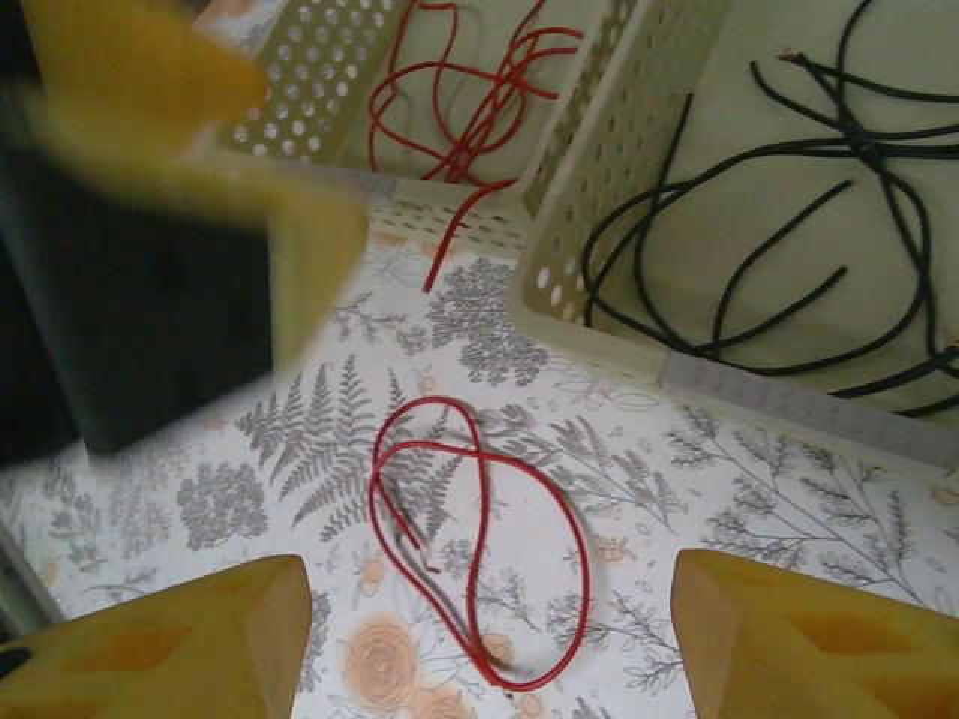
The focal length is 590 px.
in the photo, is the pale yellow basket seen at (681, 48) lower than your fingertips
No.
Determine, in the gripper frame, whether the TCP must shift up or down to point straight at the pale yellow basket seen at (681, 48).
up
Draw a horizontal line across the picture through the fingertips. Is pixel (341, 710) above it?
No.
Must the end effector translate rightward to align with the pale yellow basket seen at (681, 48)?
Yes.
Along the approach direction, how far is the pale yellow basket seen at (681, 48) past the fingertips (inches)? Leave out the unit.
9.8
